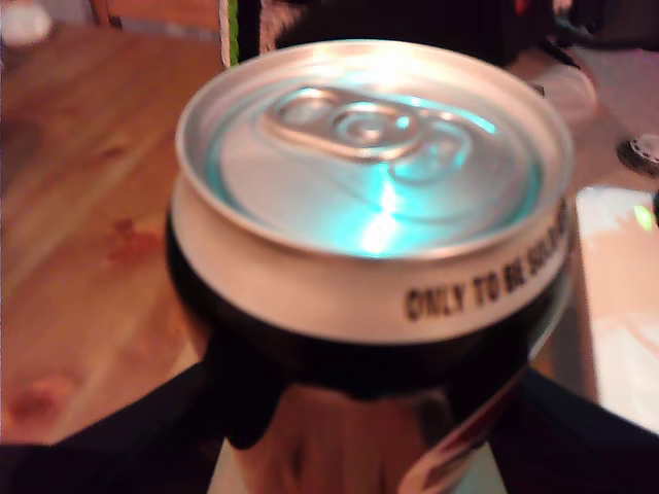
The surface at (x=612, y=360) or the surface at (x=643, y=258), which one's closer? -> The surface at (x=612, y=360)
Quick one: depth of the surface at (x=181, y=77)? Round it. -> 54 centimeters
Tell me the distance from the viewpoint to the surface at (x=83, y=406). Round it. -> 27 centimeters
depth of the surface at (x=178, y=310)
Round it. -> 32 centimeters
